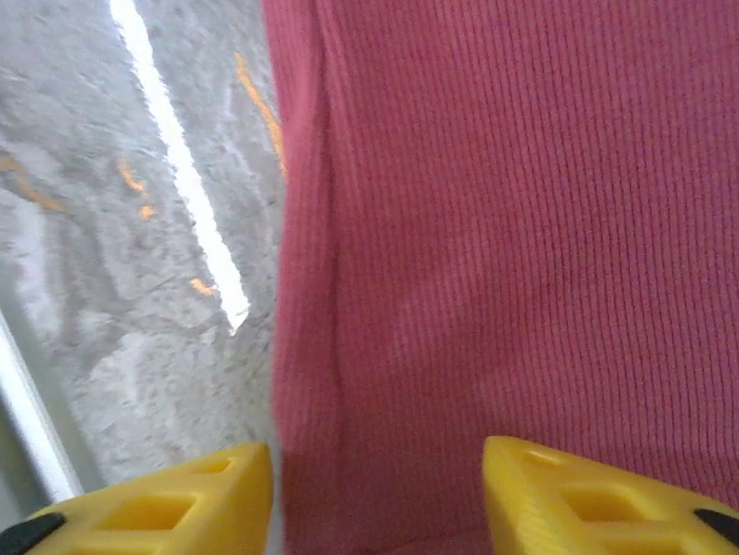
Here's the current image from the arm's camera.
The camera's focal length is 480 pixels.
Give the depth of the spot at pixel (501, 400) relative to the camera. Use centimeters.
9.9 cm

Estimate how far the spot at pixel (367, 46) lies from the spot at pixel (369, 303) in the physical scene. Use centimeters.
4.9 cm

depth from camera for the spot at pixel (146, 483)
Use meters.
0.073 m

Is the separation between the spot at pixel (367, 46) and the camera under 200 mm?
yes

